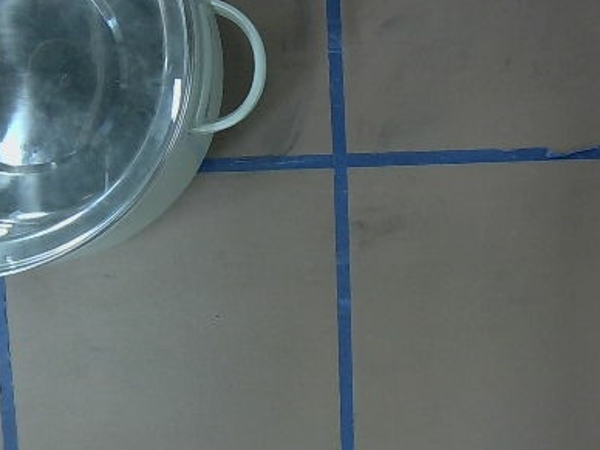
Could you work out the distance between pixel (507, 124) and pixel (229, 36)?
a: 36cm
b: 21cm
b: 21cm

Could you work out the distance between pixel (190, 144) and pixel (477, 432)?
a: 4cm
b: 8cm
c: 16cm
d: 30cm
d: 30cm

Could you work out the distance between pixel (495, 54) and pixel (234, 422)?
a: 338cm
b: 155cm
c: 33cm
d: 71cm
c: 33cm

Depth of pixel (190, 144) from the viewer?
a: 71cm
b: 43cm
b: 43cm

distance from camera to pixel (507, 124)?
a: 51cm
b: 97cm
a: 51cm

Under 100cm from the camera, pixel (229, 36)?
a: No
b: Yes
b: Yes

